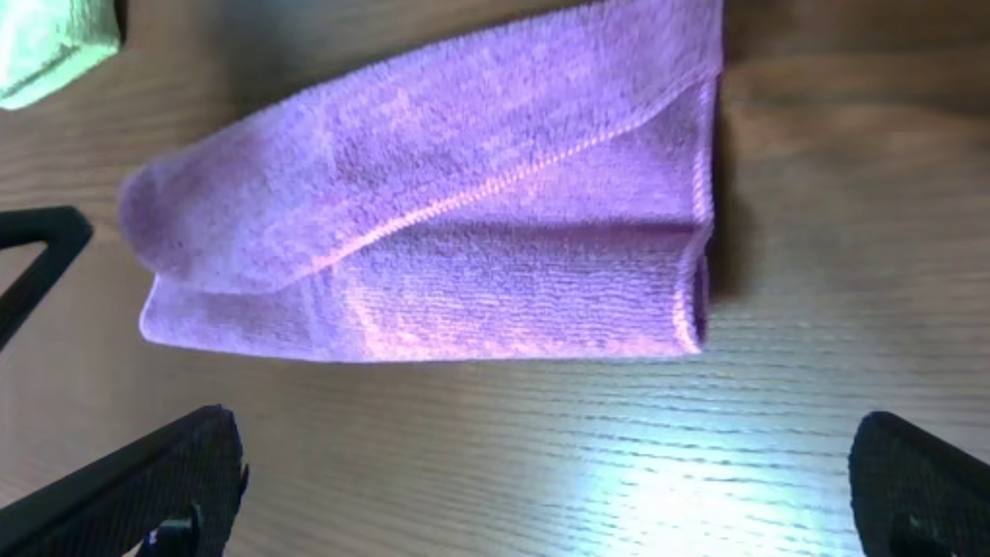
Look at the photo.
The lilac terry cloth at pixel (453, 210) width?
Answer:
Just about 0.115 m.
